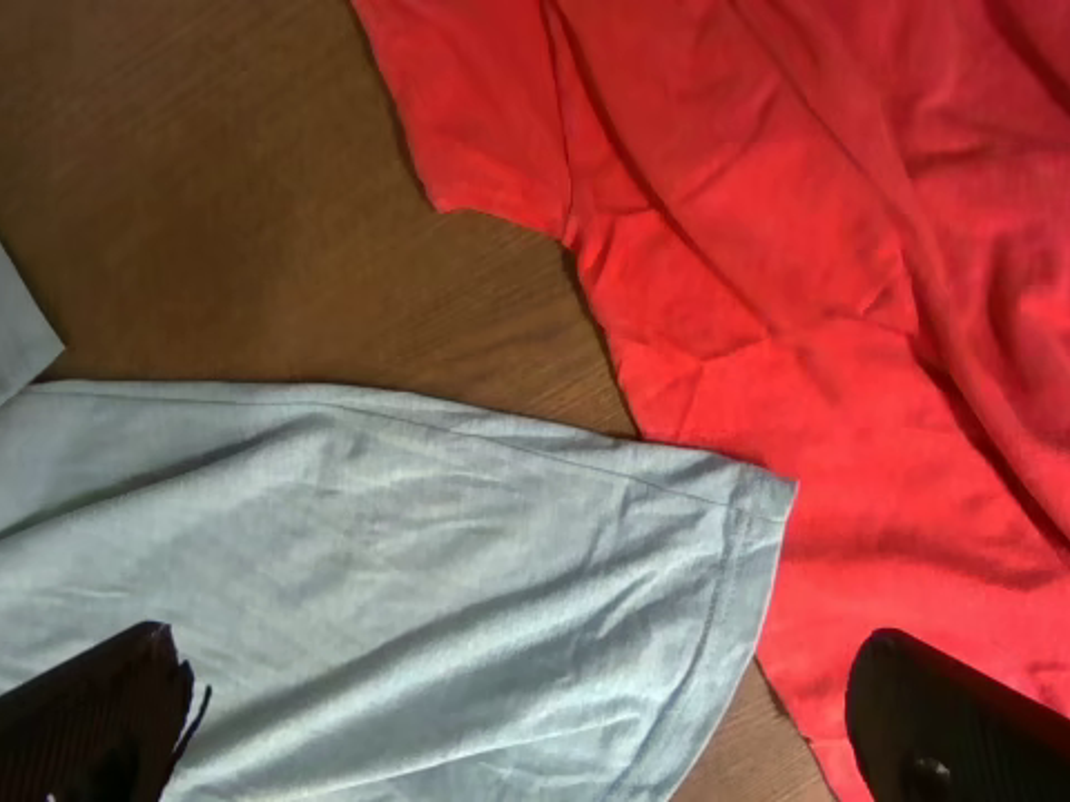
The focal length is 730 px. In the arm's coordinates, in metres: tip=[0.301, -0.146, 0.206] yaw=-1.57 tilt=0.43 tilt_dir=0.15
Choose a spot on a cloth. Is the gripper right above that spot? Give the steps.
Cloth: at (886, 199)
Spot straight below the gripper: (551, 479)
Gap right in the picture ≈ 0.132 m
Gap up in the picture ≈ 0.115 m
Picture right, in the arm's axes = (cos(yaw), sin(yaw)) = (cos(-1.57), sin(-1.57)) = (0.001, -1.000)
Picture up, in the arm's axes = (-sin(yaw), cos(yaw)) = (1.000, 0.001)
Move = gap right × picture right + gap up × picture up = 0.132 × (0.001, -1.000) + 0.115 × (1.000, 0.001) = (0.115, -0.132) m
Goal = tip + move = (0.301, -0.146) + (0.115, -0.132) = (0.416, -0.278) m
Distance to move = √(0.115² + (-0.132)²) = 0.175 m
Lined up (within 0.02 m)? 0.175 ≥ 0.02, so no
